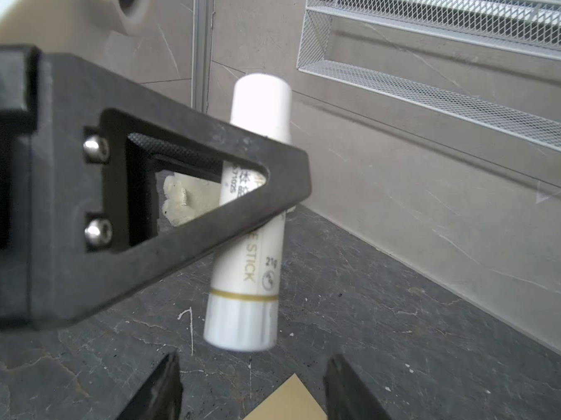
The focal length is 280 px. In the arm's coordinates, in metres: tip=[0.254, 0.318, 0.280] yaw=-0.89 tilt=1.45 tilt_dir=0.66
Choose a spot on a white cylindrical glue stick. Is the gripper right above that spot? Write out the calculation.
White cylindrical glue stick: pixel (245, 277)
Where the gripper would land: (251, 365)
Gap right in the image ≈ -0.006 m
Gap up in the image ≈ 0.014 m
Image right, in the arm's axes = (cos(yaw), sin(yaw)) = (cos(-0.89), sin(-0.89)) = (0.629, -0.777)
Image up, in the arm's axes = (-sin(yaw), cos(yaw)) = (0.777, 0.629)
Move = gap right × image right + gap up × image up = -0.006 × (0.629, -0.777) + 0.014 × (0.777, 0.629) = (0.007, 0.013) m
Goal = tip + move = (0.254, 0.318) + (0.007, 0.013) = (0.261, 0.331) m
Length of the move = √(0.007² + 0.013²) = 0.015 m
Lined up (within 0.02 m)? 0.015 < 0.02, so yes
